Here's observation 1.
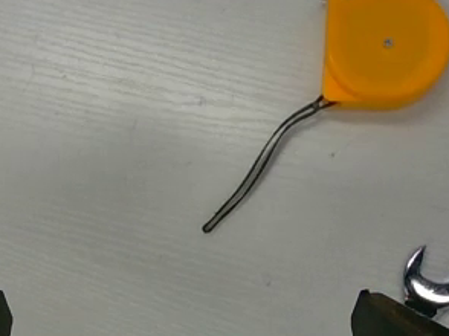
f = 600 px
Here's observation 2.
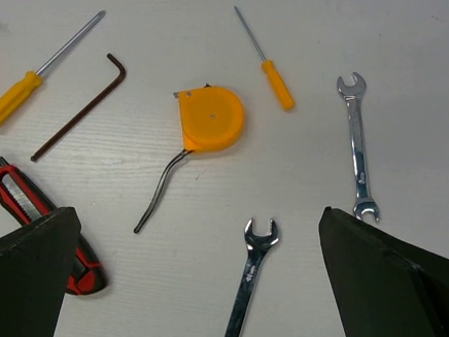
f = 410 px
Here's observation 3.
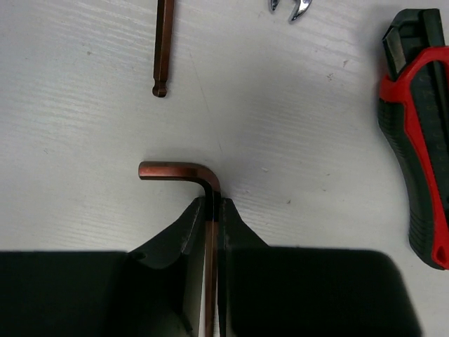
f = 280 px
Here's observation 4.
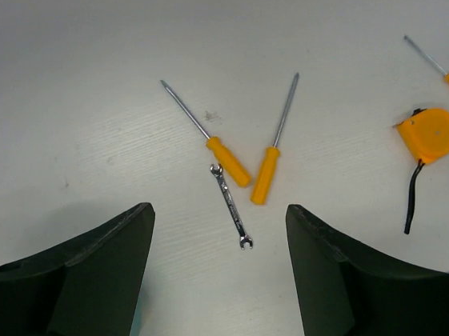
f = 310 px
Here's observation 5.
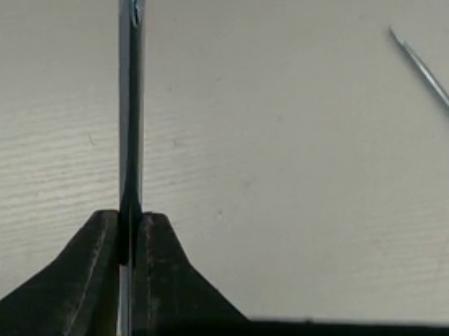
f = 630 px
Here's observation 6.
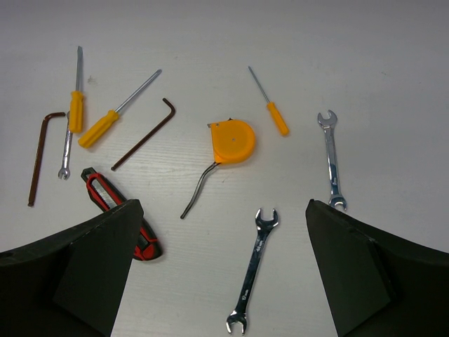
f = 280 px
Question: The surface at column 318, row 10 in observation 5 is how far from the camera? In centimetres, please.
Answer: 35.0 centimetres

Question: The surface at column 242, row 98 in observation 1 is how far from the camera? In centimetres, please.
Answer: 30.7 centimetres

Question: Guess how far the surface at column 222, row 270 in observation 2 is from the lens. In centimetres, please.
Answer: 33.8 centimetres

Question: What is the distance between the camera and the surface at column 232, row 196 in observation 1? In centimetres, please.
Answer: 29.6 centimetres

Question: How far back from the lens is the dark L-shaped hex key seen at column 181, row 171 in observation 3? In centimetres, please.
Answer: 13.3 centimetres

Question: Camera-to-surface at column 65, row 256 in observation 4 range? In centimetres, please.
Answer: 8.3 centimetres

